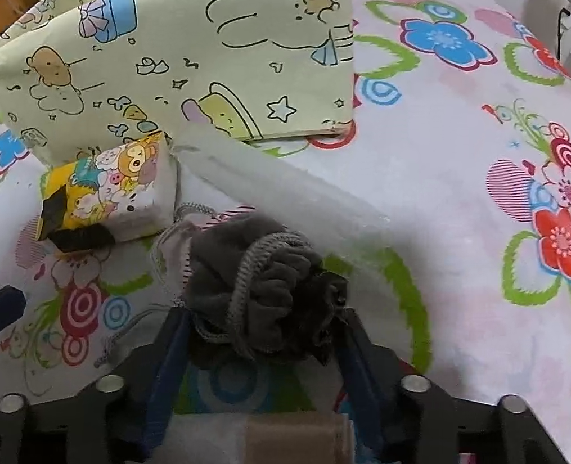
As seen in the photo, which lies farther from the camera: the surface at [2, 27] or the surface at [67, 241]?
the surface at [2, 27]
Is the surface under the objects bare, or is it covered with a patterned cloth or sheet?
It is covered with a colourful floral-patterned cloth or sheet.
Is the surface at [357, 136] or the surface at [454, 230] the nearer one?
the surface at [454, 230]
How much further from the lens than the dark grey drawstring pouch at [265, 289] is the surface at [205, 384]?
20 millimetres
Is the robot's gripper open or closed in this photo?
It is open.
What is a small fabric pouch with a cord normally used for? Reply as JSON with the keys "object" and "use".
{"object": "small fabric pouch with a cord", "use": "holding and carrying small items"}
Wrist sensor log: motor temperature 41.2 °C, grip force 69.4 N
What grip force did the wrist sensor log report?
The log reported a grip force of 69.4 N.
